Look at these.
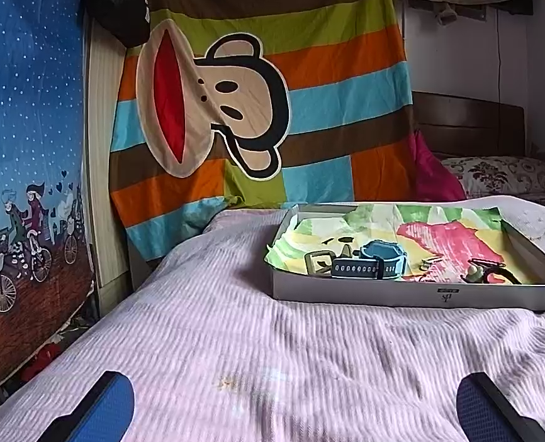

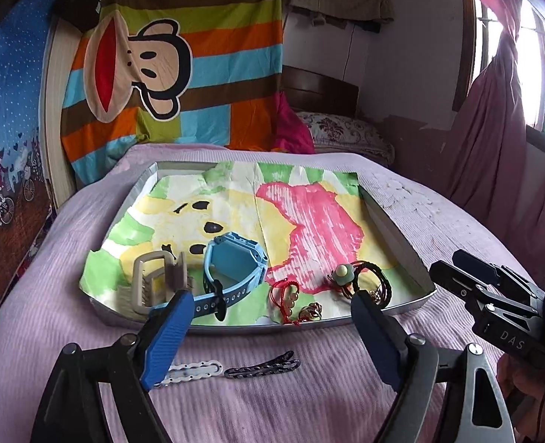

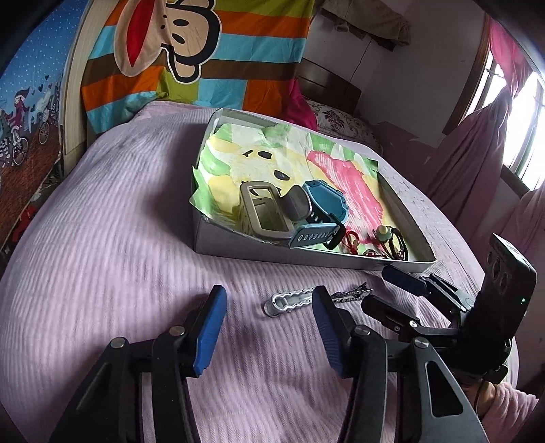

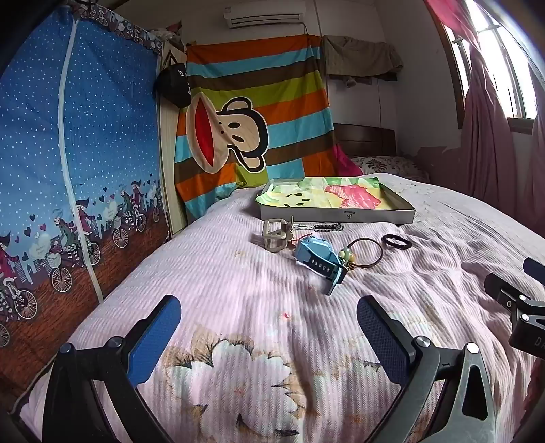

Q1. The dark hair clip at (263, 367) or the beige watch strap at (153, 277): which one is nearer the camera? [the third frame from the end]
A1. The dark hair clip is closer to the camera.

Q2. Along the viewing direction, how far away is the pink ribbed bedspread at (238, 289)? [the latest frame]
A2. Its depth is about 22cm.

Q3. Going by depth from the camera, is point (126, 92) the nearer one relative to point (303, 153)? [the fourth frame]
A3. yep

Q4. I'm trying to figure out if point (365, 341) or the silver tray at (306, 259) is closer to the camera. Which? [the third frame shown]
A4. It looks like point (365, 341) is nearer.

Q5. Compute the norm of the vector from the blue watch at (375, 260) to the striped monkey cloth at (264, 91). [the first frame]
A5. I get 142cm.

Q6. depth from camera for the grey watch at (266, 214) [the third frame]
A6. Estimated at 16cm.

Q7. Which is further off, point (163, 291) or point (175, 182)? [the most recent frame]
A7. Point (175, 182) sits farther back.

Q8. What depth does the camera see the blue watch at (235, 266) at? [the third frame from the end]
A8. That's 20cm.

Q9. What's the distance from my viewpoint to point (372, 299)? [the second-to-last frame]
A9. Close to 15cm.

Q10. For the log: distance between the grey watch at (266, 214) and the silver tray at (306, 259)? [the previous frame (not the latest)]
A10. It comes to 5cm.

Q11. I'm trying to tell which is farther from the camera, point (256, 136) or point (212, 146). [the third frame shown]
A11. That's point (256, 136).

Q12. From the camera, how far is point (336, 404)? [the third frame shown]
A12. The camera is 11cm from point (336, 404).

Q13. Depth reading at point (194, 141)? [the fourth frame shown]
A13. I'd estimate 137cm.

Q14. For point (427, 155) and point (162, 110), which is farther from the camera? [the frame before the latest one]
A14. Point (427, 155) is the farther one.

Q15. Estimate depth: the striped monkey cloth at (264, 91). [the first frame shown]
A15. 164cm, roughly.

